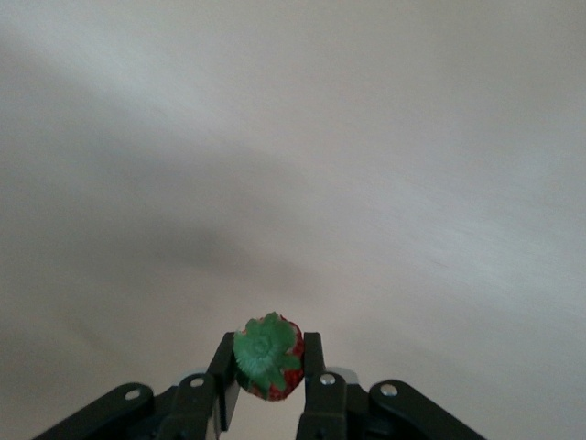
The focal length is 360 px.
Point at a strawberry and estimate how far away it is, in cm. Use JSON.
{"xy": [269, 348], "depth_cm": 13.2}
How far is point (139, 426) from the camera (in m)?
0.10
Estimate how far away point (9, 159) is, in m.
0.28
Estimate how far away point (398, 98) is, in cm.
25.8
